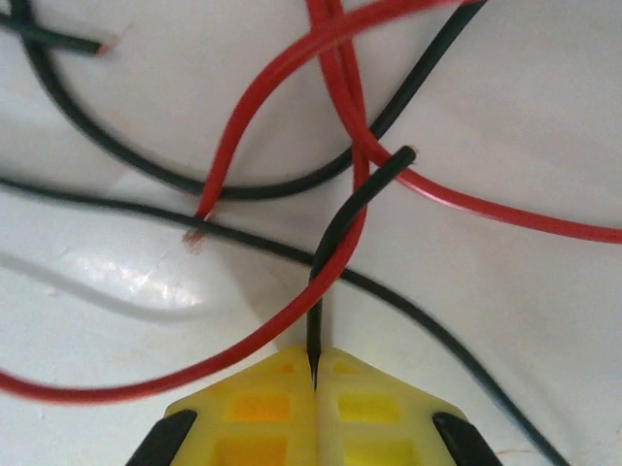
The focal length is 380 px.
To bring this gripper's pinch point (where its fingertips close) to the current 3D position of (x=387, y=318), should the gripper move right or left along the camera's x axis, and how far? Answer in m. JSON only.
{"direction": "right", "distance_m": 0.017}

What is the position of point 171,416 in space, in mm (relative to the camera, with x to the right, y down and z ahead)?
(-23, 30, 63)

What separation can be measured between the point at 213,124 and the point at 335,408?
0.059 meters

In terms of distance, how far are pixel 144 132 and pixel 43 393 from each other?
0.071m

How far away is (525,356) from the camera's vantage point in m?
0.093

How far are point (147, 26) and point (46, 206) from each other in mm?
44

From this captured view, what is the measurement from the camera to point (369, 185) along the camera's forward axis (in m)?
0.069

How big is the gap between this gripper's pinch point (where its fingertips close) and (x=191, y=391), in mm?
32

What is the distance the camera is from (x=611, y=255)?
0.281ft

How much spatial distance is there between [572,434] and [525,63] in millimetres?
94

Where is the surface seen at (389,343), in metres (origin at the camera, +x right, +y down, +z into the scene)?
(0.019, 0.027, 0.092)

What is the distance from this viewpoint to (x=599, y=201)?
0.082m

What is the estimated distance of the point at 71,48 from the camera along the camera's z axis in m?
0.072

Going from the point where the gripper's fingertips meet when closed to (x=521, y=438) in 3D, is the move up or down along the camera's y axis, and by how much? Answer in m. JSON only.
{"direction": "down", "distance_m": 0.021}

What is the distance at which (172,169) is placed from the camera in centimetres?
8.0

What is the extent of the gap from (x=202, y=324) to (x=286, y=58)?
0.062m

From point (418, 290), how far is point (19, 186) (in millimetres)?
90

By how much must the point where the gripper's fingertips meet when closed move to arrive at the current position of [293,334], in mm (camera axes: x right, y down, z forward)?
(-5, -9, -2)

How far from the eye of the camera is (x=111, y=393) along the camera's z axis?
9.4cm

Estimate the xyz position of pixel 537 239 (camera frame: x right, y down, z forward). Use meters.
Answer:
(0.051, 0.001, 0.084)

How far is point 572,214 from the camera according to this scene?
3.26 inches

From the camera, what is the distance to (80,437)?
0.101 metres
